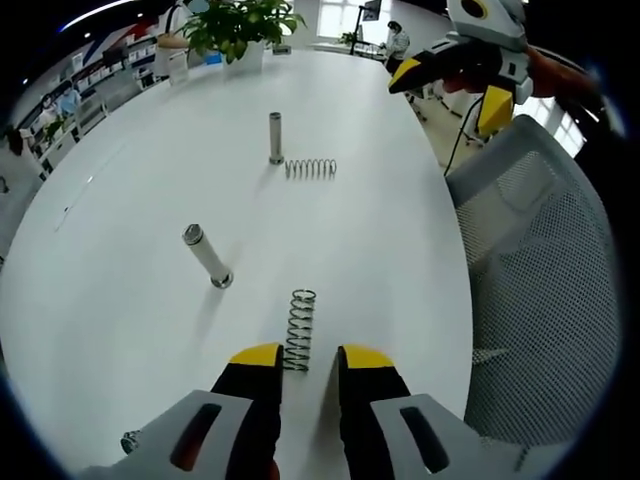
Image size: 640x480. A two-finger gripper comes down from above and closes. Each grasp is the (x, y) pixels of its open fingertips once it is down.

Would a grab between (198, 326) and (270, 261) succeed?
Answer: No

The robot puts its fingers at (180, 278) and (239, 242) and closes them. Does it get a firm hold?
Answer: Yes

